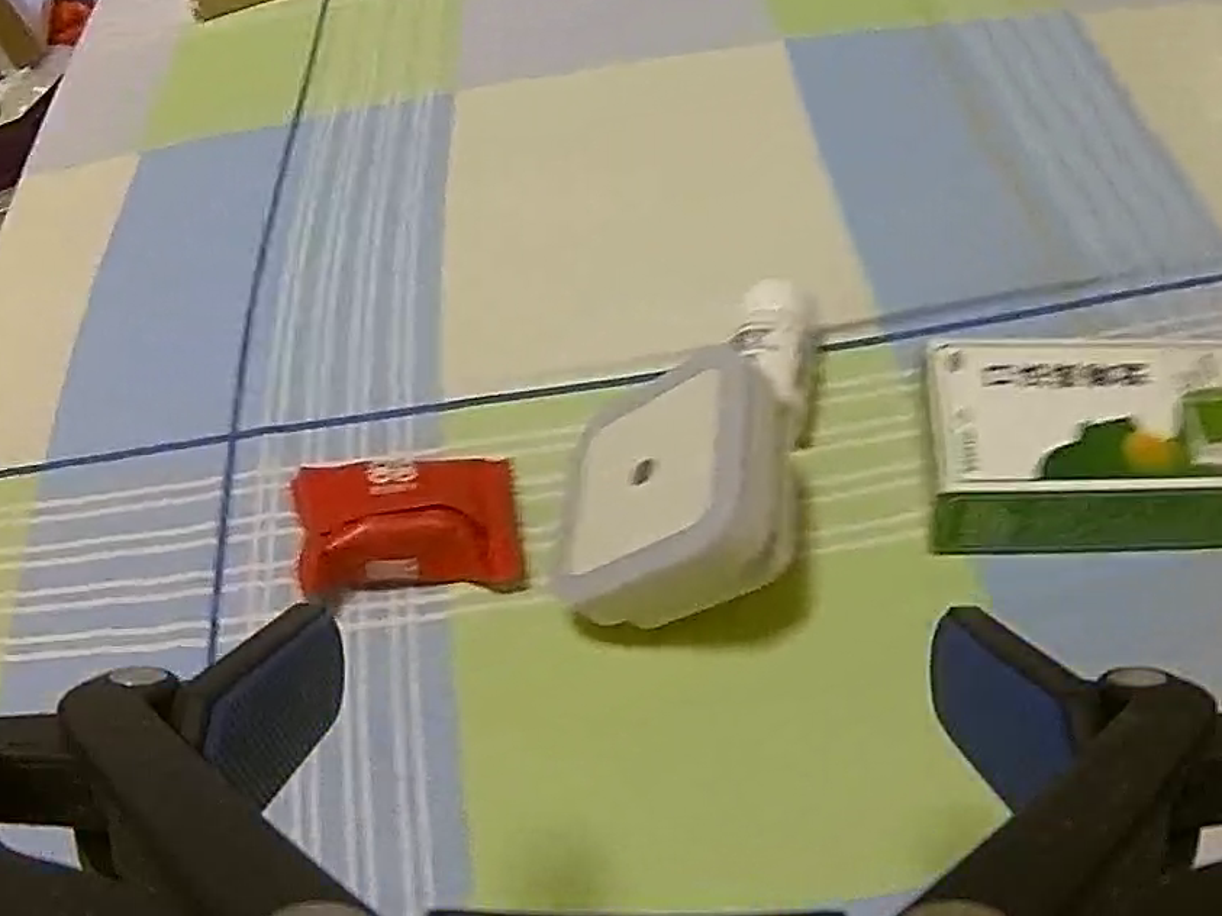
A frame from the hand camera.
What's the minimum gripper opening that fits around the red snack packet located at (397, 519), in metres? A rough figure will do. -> My estimate is 0.04 metres.
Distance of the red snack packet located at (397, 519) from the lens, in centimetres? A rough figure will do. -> Somewhere near 29 centimetres.
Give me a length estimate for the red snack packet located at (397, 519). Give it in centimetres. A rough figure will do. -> Roughly 6 centimetres.
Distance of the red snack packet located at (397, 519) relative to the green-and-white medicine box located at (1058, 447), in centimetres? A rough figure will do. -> They're about 18 centimetres apart.
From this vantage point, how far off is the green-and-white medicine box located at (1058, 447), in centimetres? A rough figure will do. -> I'd estimate 28 centimetres.
